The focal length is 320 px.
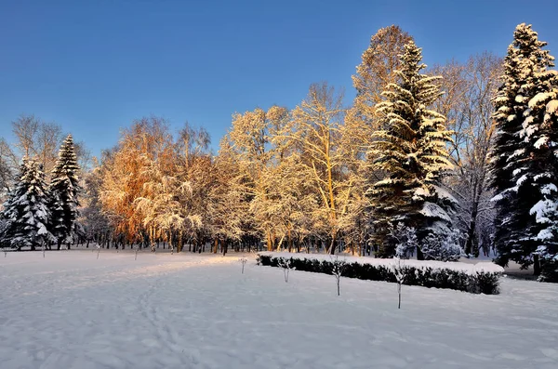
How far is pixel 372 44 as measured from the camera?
71.3 ft

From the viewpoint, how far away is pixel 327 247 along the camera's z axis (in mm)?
32812

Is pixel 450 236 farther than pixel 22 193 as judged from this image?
No

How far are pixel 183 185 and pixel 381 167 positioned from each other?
62.9 ft

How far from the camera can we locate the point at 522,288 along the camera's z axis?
1116 cm

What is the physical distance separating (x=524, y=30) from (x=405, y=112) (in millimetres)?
6807

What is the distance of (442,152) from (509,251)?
18.5 ft

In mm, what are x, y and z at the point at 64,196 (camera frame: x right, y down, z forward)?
(-24456, 1379, 36469)

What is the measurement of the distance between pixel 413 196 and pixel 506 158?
227 inches

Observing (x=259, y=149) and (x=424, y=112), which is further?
(x=259, y=149)

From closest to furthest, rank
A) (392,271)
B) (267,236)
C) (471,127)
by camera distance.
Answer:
(392,271)
(471,127)
(267,236)

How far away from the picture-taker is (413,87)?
679 inches

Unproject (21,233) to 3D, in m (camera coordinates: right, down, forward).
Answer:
(-25.92, 4.97, 32.22)

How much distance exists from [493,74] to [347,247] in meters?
21.3

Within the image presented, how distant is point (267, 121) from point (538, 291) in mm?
23140

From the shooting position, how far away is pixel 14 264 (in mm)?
18562

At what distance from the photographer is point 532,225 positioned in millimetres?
14102

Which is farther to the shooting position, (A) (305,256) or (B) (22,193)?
(B) (22,193)

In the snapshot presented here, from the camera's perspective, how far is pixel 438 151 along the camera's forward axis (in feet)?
52.5

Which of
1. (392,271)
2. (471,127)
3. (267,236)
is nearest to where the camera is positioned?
(392,271)

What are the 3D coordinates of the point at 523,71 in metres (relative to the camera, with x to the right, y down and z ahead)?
(11.71, -5.44, 15.33)

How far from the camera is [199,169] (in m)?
32.0

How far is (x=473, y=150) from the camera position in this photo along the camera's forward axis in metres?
22.1
